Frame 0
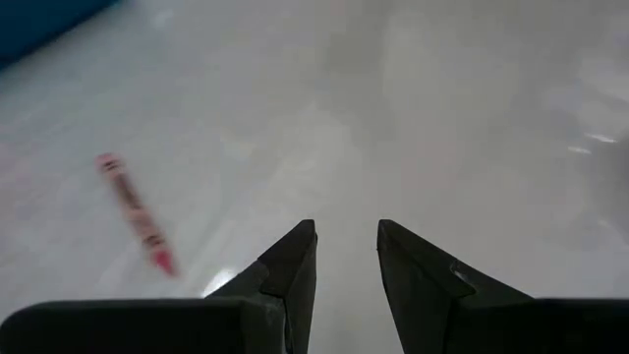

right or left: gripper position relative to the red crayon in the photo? right
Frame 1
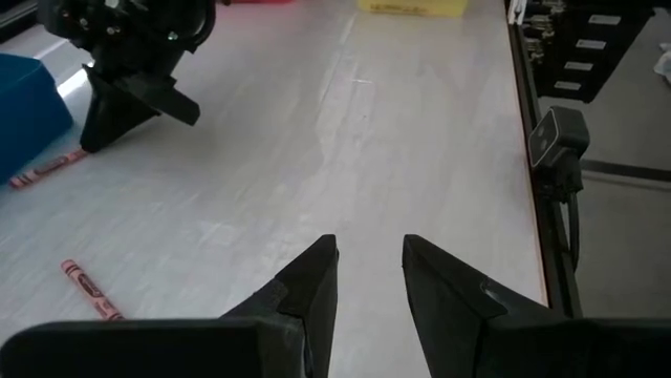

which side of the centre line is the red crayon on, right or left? left
